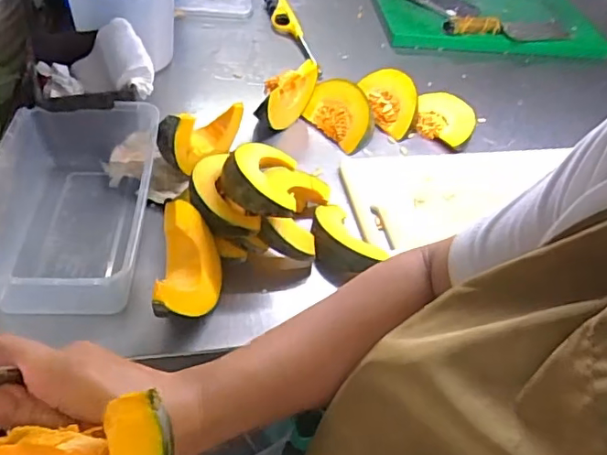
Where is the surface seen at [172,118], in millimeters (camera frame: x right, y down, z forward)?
(-149, -124, 624)

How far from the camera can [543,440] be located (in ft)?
0.647

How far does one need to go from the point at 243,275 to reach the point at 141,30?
0.450m

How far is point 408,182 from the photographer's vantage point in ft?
2.432

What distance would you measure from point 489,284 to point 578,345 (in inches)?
3.39

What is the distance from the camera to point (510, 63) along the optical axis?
1.069 m

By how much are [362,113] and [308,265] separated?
0.291m

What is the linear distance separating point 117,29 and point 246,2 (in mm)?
443

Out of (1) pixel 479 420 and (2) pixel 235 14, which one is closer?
(1) pixel 479 420

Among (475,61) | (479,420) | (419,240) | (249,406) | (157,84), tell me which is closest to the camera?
(479,420)

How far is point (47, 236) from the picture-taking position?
609mm

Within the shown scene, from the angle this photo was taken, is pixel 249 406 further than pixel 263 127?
No

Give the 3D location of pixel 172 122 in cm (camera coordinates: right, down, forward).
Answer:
(-15.0, -12.0, 62.7)

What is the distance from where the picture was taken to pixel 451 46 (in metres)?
1.048

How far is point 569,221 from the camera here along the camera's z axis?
261mm

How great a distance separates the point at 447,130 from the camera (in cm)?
82.4

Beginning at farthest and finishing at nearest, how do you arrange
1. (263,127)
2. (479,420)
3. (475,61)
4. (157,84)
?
(475,61), (157,84), (263,127), (479,420)

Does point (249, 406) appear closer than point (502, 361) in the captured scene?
No

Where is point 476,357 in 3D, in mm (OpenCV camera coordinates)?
(78, 58, 246)

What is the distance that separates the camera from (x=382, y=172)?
756mm

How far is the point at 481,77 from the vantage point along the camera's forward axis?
3.336ft

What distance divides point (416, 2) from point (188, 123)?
722 millimetres

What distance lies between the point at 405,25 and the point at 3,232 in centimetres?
81.5
